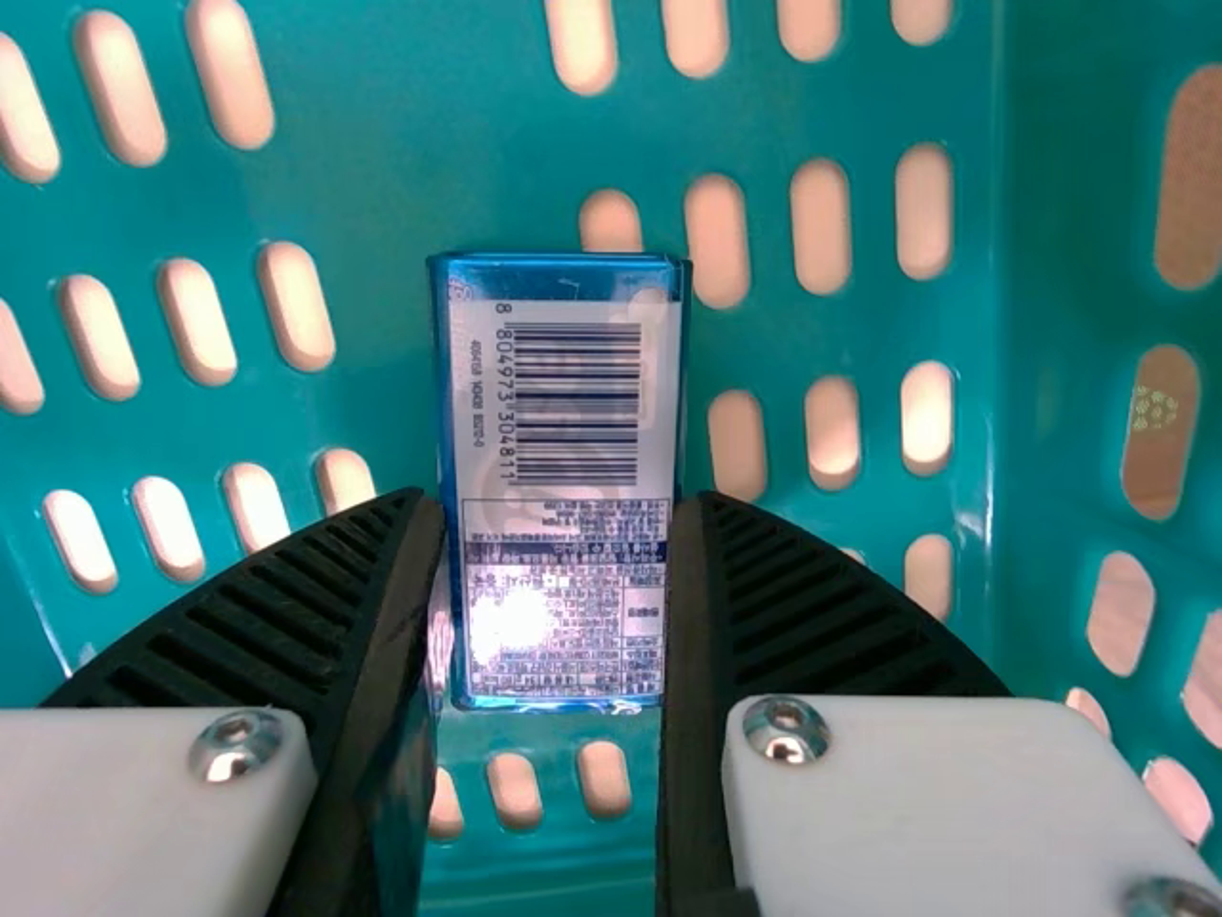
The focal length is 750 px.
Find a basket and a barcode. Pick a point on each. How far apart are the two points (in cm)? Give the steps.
Basket: pixel (944, 209), depth ≈ 12.5 cm
Barcode: pixel (579, 367), depth ≈ 11.7 cm
Difference in the image plane ≈ 6.7 cm
Depth difference = 12.5 − 11.7 = 0.8 cm
Distance = √(difference in the image plane² + depth difference²) = √(6.7² + 0.8²) = 6.7 cm
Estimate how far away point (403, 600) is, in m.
0.10
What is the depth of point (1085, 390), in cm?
11.7
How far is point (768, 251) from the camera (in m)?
0.13
